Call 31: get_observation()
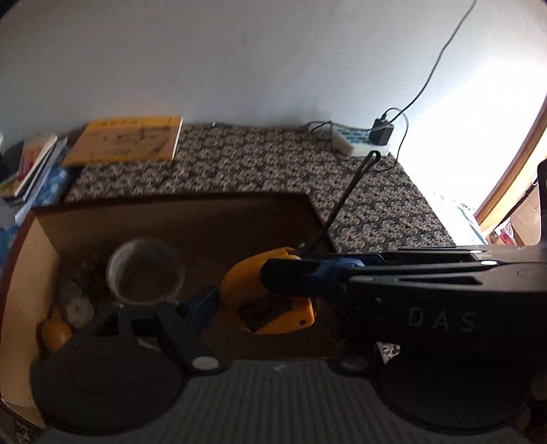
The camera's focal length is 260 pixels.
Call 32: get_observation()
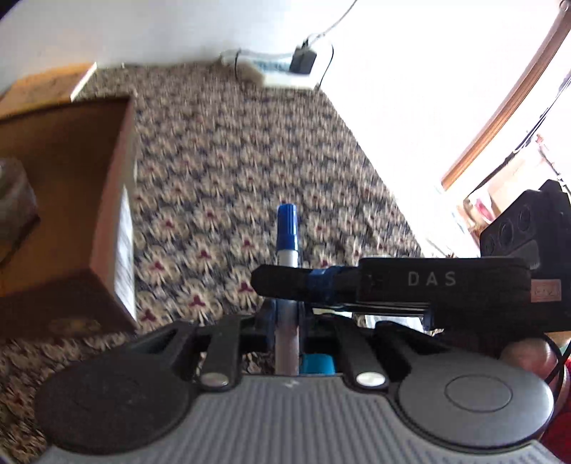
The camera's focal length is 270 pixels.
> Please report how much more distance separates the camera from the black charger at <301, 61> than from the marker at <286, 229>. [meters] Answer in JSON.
{"value_m": 0.320}
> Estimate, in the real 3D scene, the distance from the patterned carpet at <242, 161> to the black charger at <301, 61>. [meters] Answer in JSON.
{"value_m": 0.333}
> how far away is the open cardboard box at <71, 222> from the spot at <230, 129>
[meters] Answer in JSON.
{"value_m": 0.275}
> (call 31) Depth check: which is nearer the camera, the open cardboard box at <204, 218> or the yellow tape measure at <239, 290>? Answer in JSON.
{"value": "yellow tape measure"}
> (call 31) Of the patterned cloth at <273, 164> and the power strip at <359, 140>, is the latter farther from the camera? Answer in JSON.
{"value": true}
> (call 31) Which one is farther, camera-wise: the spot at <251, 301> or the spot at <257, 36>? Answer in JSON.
{"value": "spot at <257, 36>"}
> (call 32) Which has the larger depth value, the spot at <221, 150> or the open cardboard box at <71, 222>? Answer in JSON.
{"value": "spot at <221, 150>"}
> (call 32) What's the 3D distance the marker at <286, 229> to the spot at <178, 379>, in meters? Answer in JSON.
{"value_m": 0.133}
